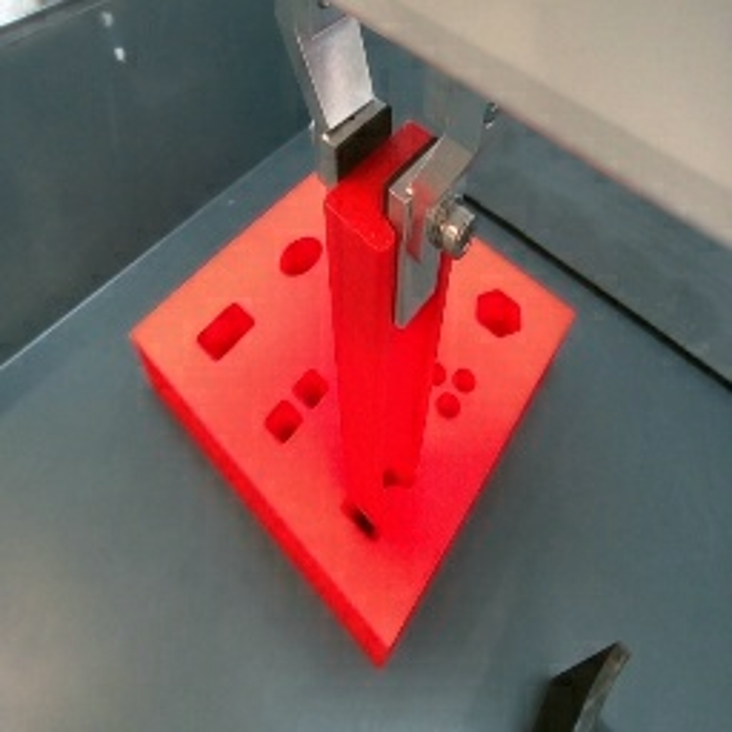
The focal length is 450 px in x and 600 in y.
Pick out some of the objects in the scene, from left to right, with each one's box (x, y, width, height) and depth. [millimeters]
red board with holes: [132, 177, 440, 486]; 298 mm
black plastic part: [535, 643, 94, 89]; 217 mm

